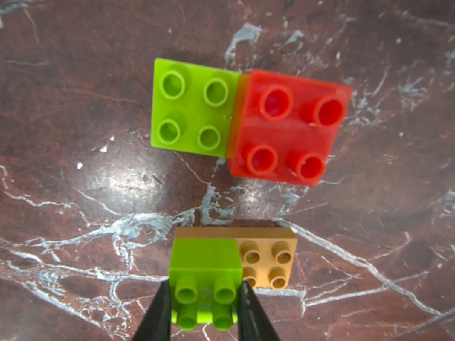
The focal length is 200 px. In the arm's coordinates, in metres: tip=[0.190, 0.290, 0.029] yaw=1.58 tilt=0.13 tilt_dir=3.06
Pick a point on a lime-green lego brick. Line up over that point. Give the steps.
Lime-green lego brick: at (205, 257)
Spot straight below the gripper: (204, 291)
Gap right in the picture ≈ 0.001 m
Gap up in the picture ≈ 0.018 m
Picture right, in the arm's axes = (cos(yaw), sin(yaw)) = (cos(1.58), sin(1.58)) = (-0.009, 1.000)
Picture up, in the arm's axes = (-sin(yaw), cos(yaw)) = (-1.000, -0.009)
Move = gap right × picture right + gap up × picture up = 0.001 × (-0.009, 1.000) + 0.018 × (-1.000, -0.009) = (-0.018, 0.001) m
New position = tip + move = (0.190, 0.290) + (-0.018, 0.001) = (0.172, 0.291) m
Length of the move = √((-0.018)² + 0.001²) = 0.018 m
Lined up before the move (within 0.02 m)? 0.018 < 0.02, so yes
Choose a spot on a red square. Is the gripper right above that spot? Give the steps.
Red square: at (291, 123)
Spot straight below the gripper: (204, 291)
Gap right in the picture ≈ 0.027 m
Gap up in the picture ≈ 0.073 m
Picture right, in the arm's axes = (cos(yaw), sin(yaw)) = (cos(1.58), sin(1.58)) = (-0.009, 1.000)
Picture up, in the arm's axes = (-sin(yaw), cos(yaw)) = (-1.000, -0.009)
Move = gap right × picture right + gap up × picture up = 0.027 × (-0.009, 1.000) + 0.073 × (-1.000, -0.009) = (-0.073, 0.026) m
New position = tip + move = (0.190, 0.290) + (-0.073, 0.026) = (0.117, 0.316) m
Length of the move = √((-0.073)² + 0.026²) = 0.077 m
Lined up (within 0.02 m)? 0.077 ≥ 0.02, so no
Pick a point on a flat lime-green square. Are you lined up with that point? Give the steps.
Flat lime-green square: at (192, 105)
Spot straight below the gripper: (204, 291)
Gap right in the picture ≈ -0.004 m
Gap up in the picture ≈ 0.078 m
Picture right, in the arm's axes = (cos(yaw), sin(yaw)) = (cos(1.58), sin(1.58)) = (-0.009, 1.000)
Picture up, in the arm's axes = (-sin(yaw), cos(yaw)) = (-1.000, -0.009)
Move = gap right × picture right + gap up × picture up = -0.004 × (-0.009, 1.000) + 0.078 × (-1.000, -0.009) = (-0.078, -0.005) m
New position = tip + move = (0.190, 0.290) + (-0.078, -0.005) = (0.112, 0.285) m
Length of the move = √((-0.078)² + (-0.005)²) = 0.078 m
Lined up (within 0.02 m)? 0.078 ≥ 0.02, so no
